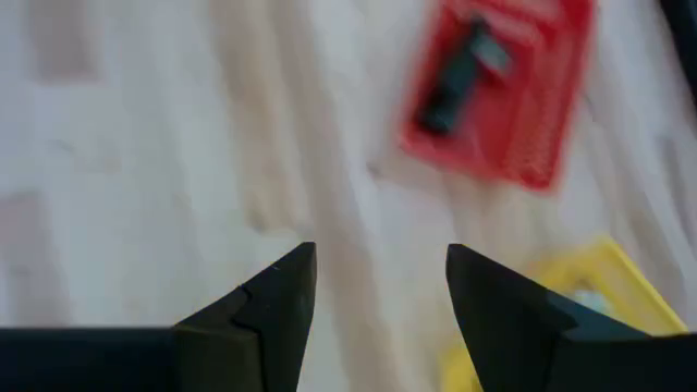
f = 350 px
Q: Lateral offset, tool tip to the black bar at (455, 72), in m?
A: Right: 0.070 m
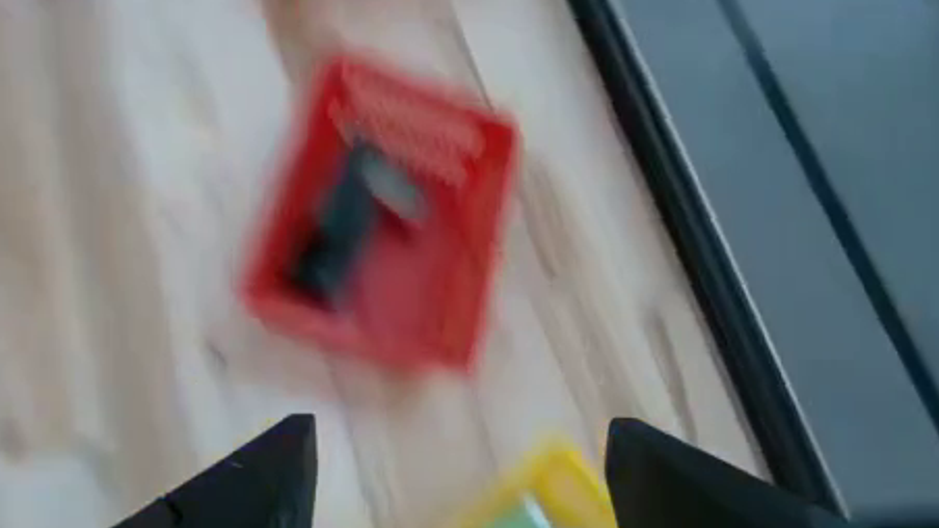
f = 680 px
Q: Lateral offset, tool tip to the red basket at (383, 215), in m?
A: Left: 0.021 m
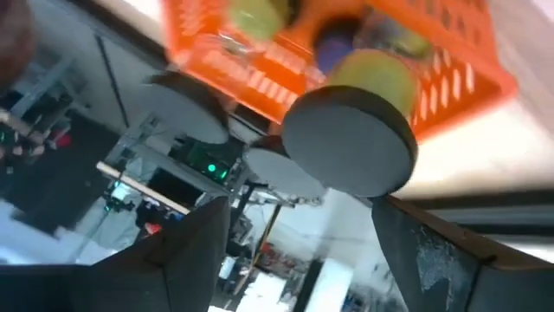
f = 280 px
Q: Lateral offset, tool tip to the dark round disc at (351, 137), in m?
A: Right: 0.014 m
